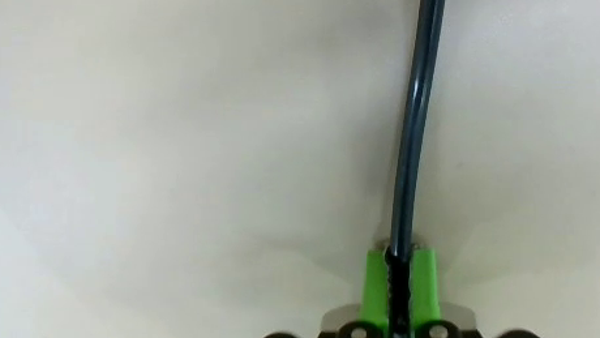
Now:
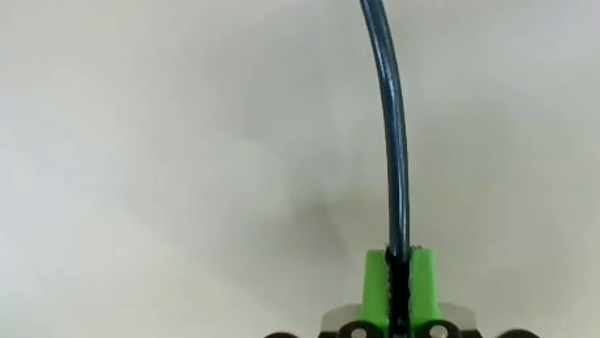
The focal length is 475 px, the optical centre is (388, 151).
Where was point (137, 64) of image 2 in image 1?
[501, 180]
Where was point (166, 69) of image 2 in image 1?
[547, 189]
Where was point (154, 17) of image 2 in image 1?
[541, 116]
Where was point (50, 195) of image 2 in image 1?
out of view
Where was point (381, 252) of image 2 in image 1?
on the gripper
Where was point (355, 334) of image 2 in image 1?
on the gripper
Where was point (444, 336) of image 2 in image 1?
on the gripper
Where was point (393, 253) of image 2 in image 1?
on the gripper
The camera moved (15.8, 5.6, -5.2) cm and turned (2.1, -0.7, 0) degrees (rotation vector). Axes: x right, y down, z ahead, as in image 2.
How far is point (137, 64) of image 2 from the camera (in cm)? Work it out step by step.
In image 1: (501, 180)
Lens distortion: too large to triangulate
Depth ≈ 20.2 cm
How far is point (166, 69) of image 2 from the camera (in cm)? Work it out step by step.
In image 1: (547, 189)
Lens distortion: too large to triangulate
Depth ≈ 20.2 cm
